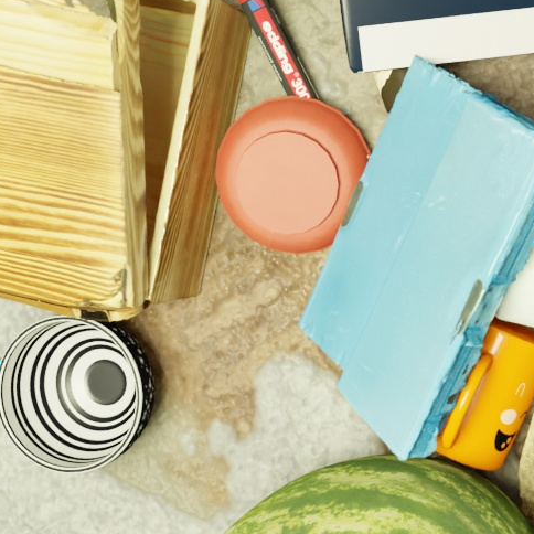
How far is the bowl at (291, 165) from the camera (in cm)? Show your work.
Endpoints: (291, 96), (291, 253)
Real size ≈ 11.8 cm
Apparent size = 253 - 96 = 157 px
Focal length ≈ 1010 px
Depth = focal length · real size / apparent size = 1010 · 11.8 / 157 = 75.9 cm
